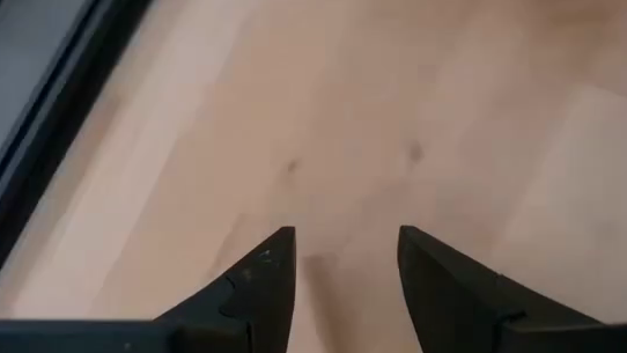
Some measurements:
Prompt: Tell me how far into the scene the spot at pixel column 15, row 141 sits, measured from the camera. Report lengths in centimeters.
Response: Depth: 20.6 cm.

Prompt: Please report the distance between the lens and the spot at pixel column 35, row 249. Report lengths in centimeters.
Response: The camera is 20.1 cm from the spot at pixel column 35, row 249.

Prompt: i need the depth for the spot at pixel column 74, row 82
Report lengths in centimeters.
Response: Approximately 20.1 cm.

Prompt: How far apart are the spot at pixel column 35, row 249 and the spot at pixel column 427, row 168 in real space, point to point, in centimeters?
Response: approx 20.9 cm

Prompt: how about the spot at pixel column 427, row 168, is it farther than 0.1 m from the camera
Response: Yes

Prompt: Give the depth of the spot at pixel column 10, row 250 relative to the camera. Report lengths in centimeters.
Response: Roughly 20.6 cm.

